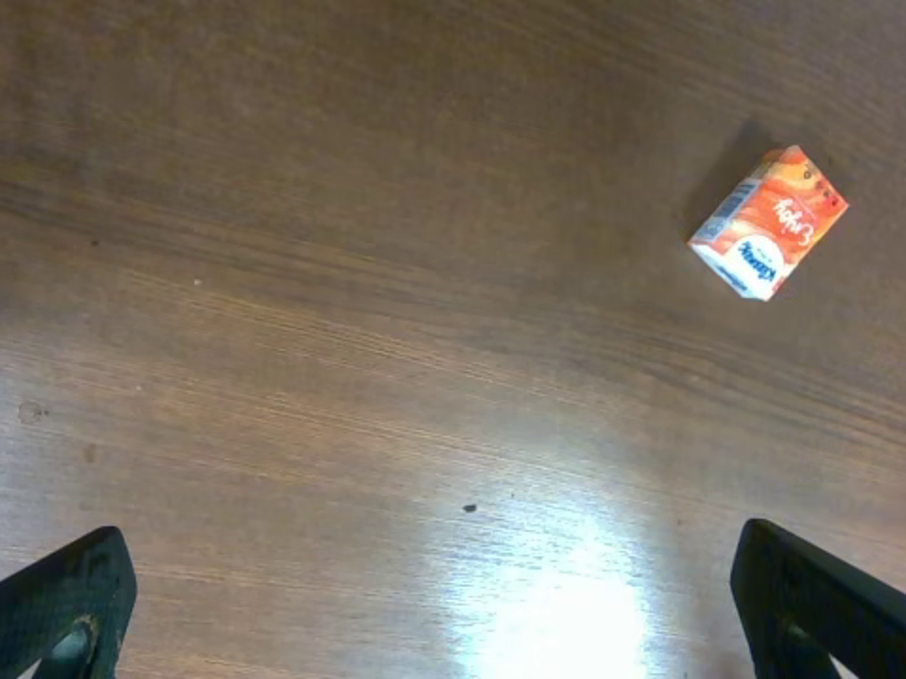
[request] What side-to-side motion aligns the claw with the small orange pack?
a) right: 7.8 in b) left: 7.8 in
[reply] a
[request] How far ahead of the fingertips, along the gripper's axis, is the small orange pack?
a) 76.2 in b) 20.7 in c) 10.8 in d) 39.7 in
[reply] c
